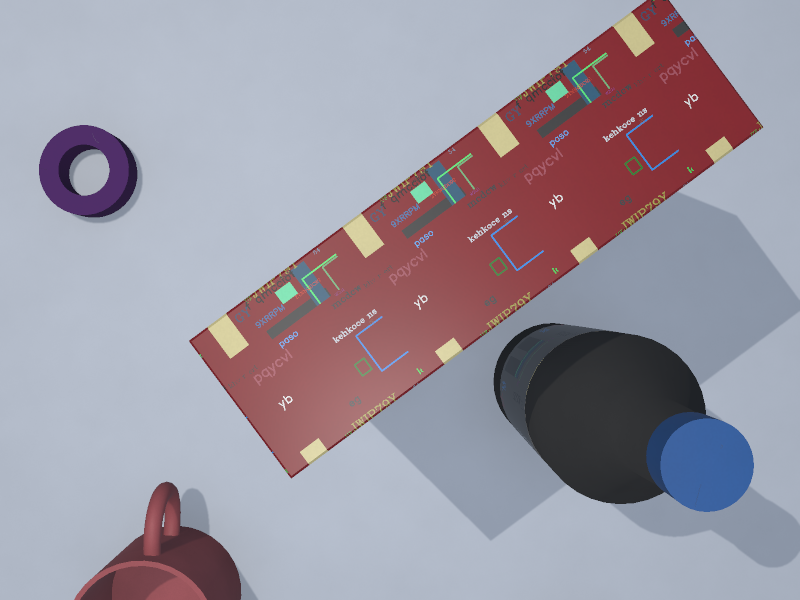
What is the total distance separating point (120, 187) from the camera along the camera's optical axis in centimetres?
57.7

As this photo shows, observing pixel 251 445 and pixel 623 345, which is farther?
pixel 251 445

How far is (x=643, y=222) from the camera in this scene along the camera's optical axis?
1.957ft

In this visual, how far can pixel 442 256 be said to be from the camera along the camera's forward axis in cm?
31.5

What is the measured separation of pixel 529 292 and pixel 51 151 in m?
0.382

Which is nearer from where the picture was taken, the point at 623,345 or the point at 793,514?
the point at 623,345

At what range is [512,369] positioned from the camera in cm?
51.6

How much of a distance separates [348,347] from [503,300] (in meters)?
0.055

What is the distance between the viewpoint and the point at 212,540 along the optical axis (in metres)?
0.592

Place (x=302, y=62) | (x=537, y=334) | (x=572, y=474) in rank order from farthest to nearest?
(x=302, y=62), (x=537, y=334), (x=572, y=474)

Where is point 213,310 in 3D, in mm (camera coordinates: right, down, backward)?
(-121, 7, -596)

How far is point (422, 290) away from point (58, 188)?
0.350 meters

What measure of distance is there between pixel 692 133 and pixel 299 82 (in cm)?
33.7

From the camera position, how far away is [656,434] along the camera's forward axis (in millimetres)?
308

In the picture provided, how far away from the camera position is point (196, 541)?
22.61 inches

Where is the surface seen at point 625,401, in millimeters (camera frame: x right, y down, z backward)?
(88, 40, -361)

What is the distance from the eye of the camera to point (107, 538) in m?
0.597
